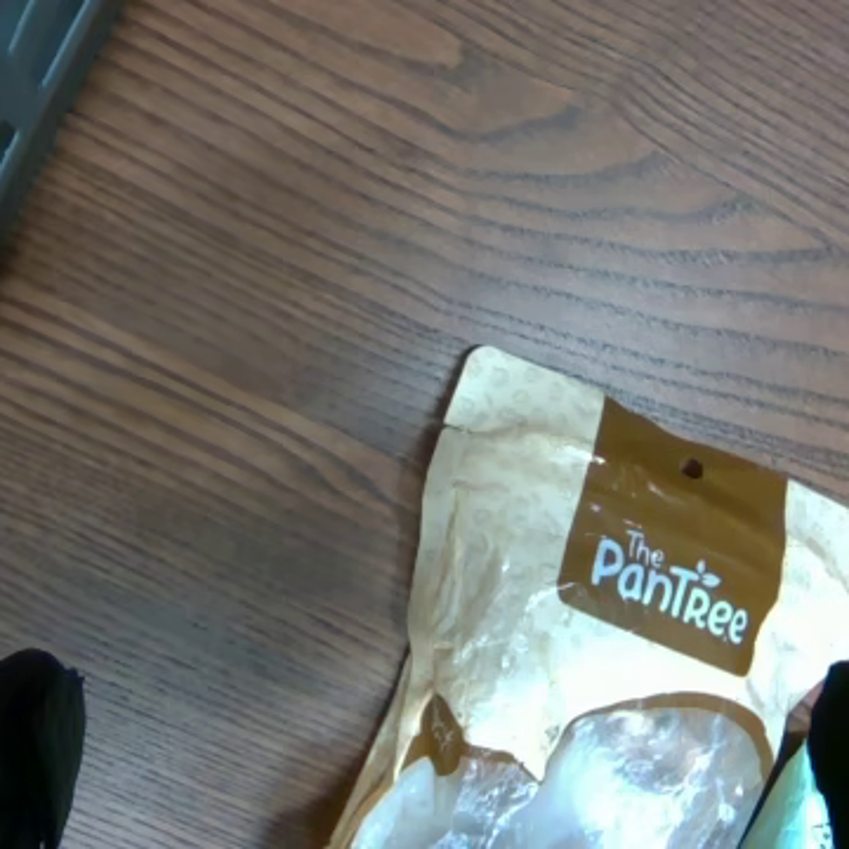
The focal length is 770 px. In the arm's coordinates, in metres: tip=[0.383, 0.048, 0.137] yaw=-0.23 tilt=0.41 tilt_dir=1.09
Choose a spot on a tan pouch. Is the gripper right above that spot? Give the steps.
Tan pouch: at (647, 581)
Going straight down, the gripper lands at: (382, 508)
Error right in the picture: about 0.074 m
Error up in the picture: about -0.016 m
Picture right, in the arm's axes = (cos(yaw), sin(yaw)) = (cos(-0.23), sin(-0.23)) = (0.974, -0.228)
Picture up, in the arm's axes = (-sin(yaw), cos(yaw)) = (0.228, 0.974)
Move = error right * picture right + error up * picture up = 0.074 * (0.974, -0.228) + (-0.016) * (0.228, 0.974) = (0.068, -0.032) m
Goal = tip + move = (0.383, 0.048) + (0.068, -0.032) = (0.451, 0.016) m
Distance to move = sqrt(0.068^2 + (-0.032)^2) = 0.075 m
Lined up (within 0.02 m)? 0.075 >= 0.02, so no
